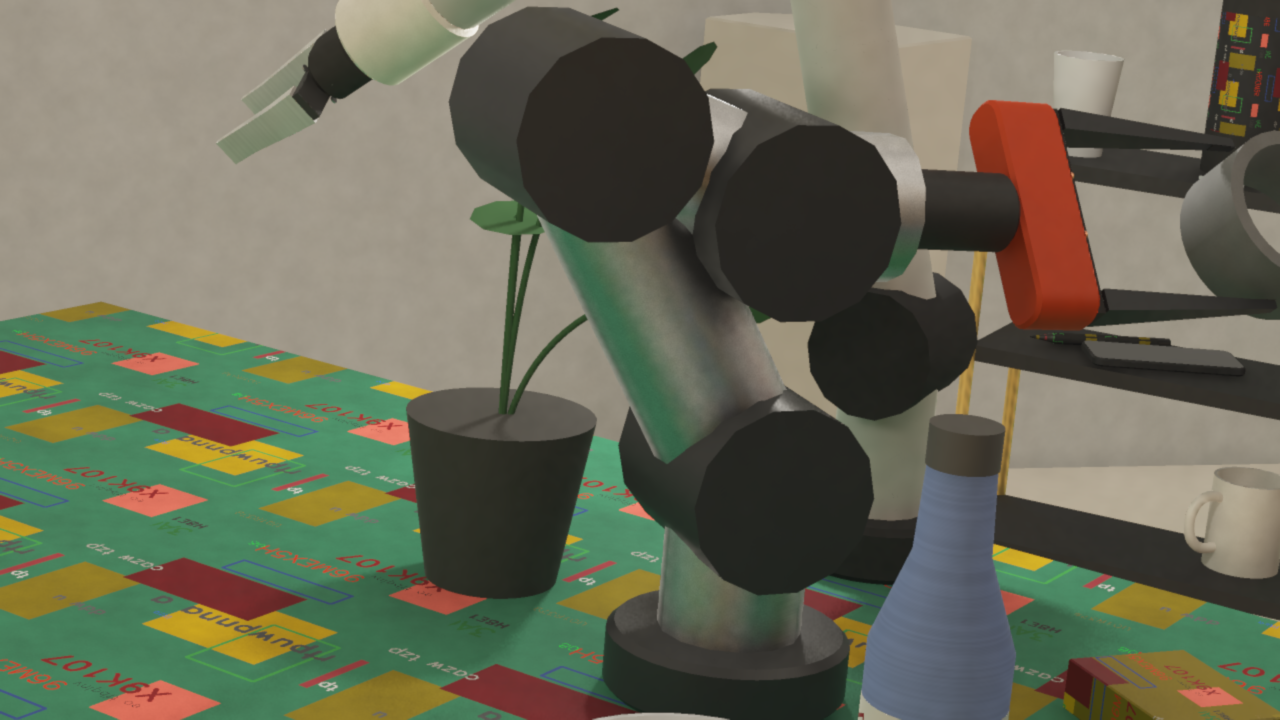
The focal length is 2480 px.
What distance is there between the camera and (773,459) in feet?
4.002

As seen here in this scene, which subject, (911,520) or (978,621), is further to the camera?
(911,520)

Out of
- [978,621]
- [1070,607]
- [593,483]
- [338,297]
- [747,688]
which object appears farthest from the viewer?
[338,297]

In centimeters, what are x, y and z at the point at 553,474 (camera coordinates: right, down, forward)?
(-4.8, 6.4, 139.0)

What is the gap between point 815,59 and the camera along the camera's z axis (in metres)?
1.457

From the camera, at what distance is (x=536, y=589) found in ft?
4.659

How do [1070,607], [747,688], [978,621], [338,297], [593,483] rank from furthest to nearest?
[338,297] → [593,483] → [1070,607] → [747,688] → [978,621]

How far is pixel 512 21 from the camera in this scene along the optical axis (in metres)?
1.209

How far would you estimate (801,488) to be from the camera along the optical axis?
1.230m

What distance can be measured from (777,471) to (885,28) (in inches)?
13.70

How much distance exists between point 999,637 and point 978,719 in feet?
0.109

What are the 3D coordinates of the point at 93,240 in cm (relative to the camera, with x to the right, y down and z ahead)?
(-89.7, -19.6, 407.2)

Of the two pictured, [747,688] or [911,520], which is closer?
[747,688]

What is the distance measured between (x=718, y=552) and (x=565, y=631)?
0.176 meters

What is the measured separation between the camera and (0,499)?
1509mm

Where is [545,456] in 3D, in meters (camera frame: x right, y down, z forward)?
(-0.053, 0.054, 1.381)

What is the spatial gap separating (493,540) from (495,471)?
43 millimetres

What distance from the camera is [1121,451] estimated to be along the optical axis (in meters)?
4.783

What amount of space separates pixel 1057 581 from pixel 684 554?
1.147ft

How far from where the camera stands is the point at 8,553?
1418 mm

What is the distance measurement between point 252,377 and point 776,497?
2.275 feet

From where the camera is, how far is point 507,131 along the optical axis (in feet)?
3.740

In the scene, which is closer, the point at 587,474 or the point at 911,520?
the point at 911,520
